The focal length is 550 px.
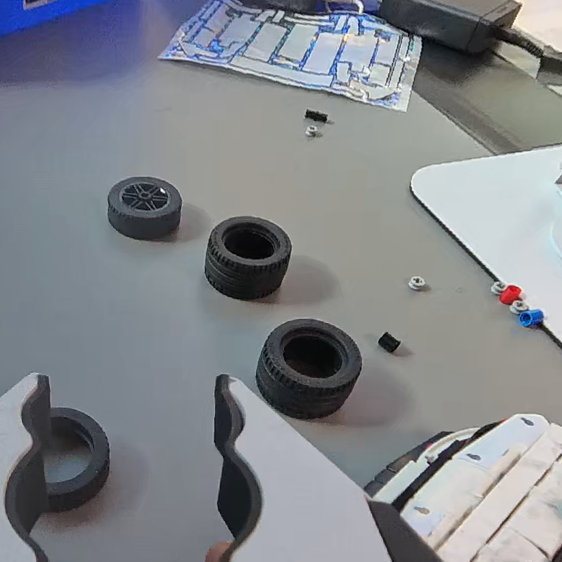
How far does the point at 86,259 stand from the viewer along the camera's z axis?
0.303 meters

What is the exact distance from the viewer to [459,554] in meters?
0.165

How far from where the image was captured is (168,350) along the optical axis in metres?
0.264

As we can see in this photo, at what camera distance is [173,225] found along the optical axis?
33.2 cm

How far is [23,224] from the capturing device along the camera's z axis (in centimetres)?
31.4

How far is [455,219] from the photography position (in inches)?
15.58

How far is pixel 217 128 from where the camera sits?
438 millimetres
